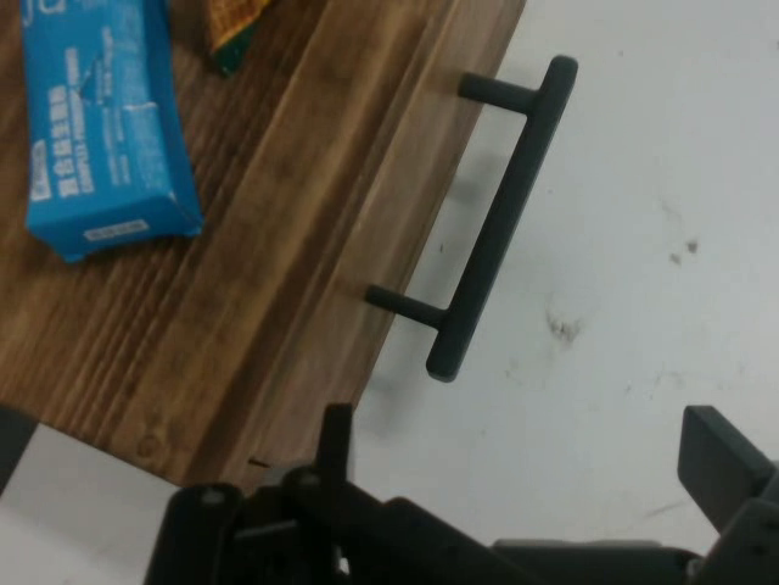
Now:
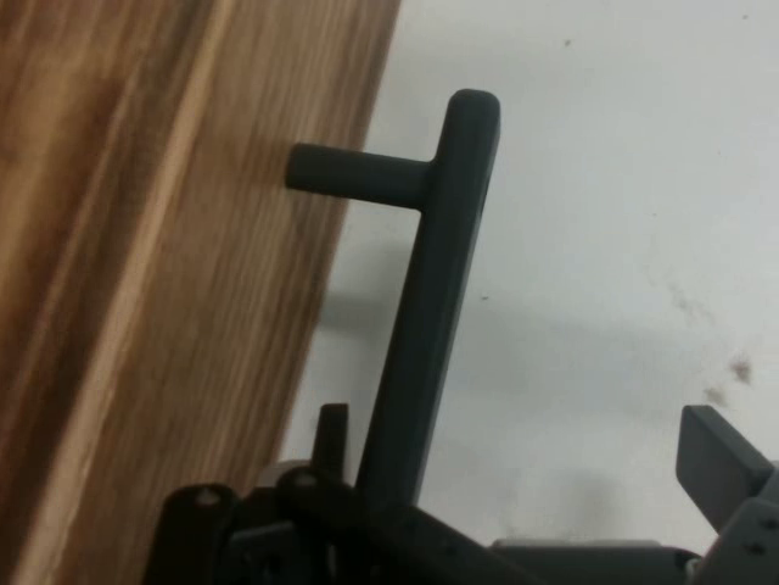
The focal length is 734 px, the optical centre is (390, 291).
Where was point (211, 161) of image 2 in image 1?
[439, 67]
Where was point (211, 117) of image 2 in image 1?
[444, 46]
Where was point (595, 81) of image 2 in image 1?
[630, 73]
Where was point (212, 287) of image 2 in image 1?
[424, 131]
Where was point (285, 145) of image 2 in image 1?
[460, 71]
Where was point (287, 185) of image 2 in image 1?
[458, 95]
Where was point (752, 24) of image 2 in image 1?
[729, 53]
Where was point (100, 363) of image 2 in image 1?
[393, 141]
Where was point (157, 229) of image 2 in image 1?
[419, 90]
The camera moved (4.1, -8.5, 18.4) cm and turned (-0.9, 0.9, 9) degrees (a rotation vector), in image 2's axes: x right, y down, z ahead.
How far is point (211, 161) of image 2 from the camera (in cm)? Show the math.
Same point in image 1: (439, 67)
Lens distortion: small
Corrected for the turn = (439, 67) rotated by (0.9, -0.9, -9) degrees = (391, 50)
Shift in x = 391 − 211 = 180 px
Pixels from centre = 391 − 390 = 1 px
Depth = (focal length × move right − pixels from centre × move ahead) ÷ shift = (734 × 4.1 − 1 × 18.4) ÷ 180 = (3009.4 − 18.4) ÷ 180 = 2991 ÷ 180 = 16.6 cm
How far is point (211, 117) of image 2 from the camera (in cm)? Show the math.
Same point in image 1: (444, 46)
Lens distortion: small
Corrected for the turn = (444, 46) rotated by (0.9, -0.9, -9) degrees = (393, 29)
Shift in x = 393 − 211 = 182 px
Pixels from centre = 393 − 390 = 3 px
Depth = (focal length × move right − pixels from centre × move ahead) ÷ shift = (734 × 4.1 − 3 × 18.4) ÷ 182 = (3009.4 − 55.2) ÷ 182 = 2954.2 ÷ 182 = 16.2 cm
